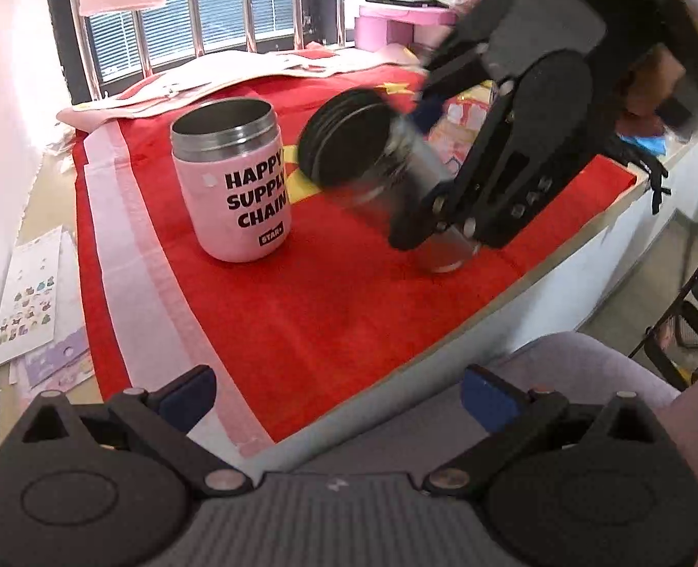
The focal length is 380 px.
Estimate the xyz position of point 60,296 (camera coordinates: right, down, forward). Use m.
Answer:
(-0.258, 0.013, 0.273)

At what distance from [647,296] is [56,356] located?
1.579 meters

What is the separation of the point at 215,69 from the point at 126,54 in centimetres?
28.3

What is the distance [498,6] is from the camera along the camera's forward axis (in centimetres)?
15.6

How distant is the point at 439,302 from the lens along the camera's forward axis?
0.272 meters

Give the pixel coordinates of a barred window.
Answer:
(197, 8)

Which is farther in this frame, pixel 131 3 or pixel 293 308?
pixel 131 3

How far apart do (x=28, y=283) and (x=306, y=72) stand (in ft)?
2.081

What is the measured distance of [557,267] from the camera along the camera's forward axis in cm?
32.4

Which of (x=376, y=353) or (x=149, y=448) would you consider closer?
(x=149, y=448)

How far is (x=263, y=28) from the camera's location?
0.825 m

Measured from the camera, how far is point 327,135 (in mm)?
185

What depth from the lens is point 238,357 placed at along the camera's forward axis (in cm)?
23.9

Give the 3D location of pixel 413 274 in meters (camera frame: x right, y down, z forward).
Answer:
(0.049, -0.007, 0.290)

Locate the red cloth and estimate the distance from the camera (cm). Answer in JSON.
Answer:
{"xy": [321, 301], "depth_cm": 27.3}

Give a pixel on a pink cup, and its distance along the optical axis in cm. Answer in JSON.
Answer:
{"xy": [238, 183], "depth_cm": 24.3}

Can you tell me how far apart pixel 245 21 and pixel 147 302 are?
2.617 ft

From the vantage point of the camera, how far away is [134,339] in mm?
246

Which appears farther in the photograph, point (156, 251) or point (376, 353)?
point (156, 251)

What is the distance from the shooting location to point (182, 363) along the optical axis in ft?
0.770

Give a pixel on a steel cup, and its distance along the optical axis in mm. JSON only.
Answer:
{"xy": [382, 173], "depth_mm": 185}
